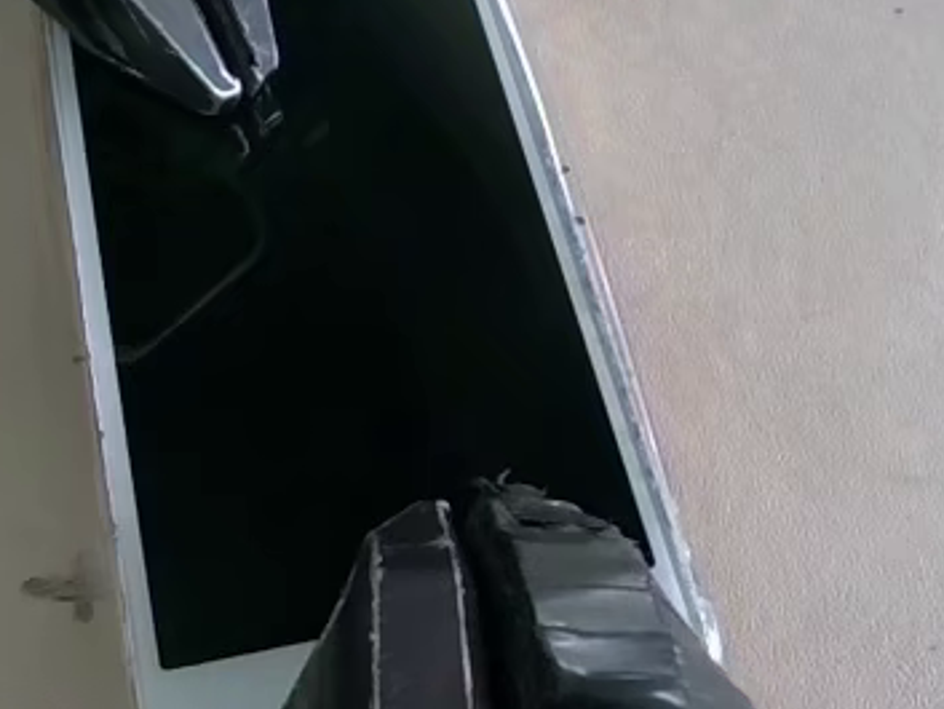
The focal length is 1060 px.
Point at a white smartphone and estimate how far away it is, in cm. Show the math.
Position in the image: (255, 453)
Edge pixels: (91, 379), (580, 221)
Size in pixels = √((580 - 91)² + (379 - 221)²) = 514 px
Physical size ≈ 5.7 cm
Distance from the camera = focal length × physical size / size in pixels = 1060 × 5.7 / 514 = 11.8 cm
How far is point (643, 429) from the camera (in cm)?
11.0
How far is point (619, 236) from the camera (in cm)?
13.8
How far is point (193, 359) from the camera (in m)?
0.11
